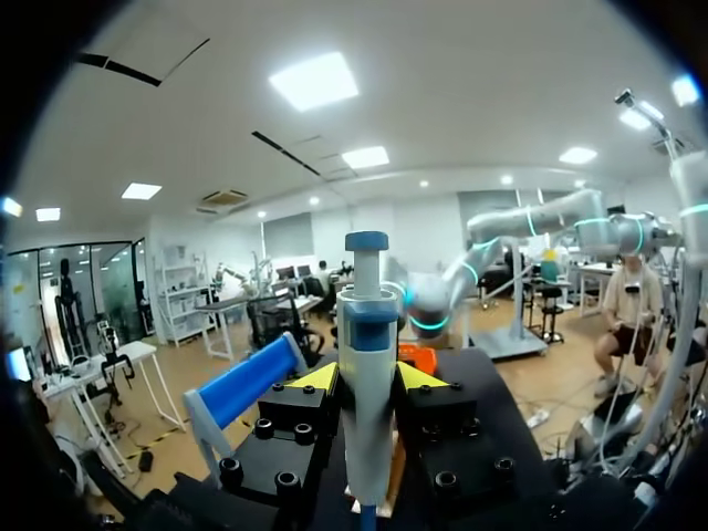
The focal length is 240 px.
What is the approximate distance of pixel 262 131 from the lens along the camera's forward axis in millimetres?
1964

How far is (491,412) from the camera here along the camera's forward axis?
47.2 cm

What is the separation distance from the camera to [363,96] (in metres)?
1.707

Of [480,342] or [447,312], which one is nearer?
[447,312]

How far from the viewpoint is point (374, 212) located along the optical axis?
550.3 centimetres

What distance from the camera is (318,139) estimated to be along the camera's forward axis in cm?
245.0

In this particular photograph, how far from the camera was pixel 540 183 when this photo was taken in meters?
4.038

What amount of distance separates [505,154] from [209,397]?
4.326 metres

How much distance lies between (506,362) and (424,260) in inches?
144.11

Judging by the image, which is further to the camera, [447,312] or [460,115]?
[460,115]

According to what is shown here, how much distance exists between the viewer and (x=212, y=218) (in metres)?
4.533

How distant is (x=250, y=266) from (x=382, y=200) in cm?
388.8

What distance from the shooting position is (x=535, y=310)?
129.94 inches

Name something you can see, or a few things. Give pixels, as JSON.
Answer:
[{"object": "pipette", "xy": [366, 326]}]

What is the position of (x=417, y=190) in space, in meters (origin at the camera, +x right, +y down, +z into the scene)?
(1.172, -1.928, 4.919)

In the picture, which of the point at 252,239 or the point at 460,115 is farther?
the point at 252,239

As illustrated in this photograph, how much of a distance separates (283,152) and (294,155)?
233mm

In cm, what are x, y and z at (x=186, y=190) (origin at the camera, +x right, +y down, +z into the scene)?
(-283.6, -137.2, 274.5)
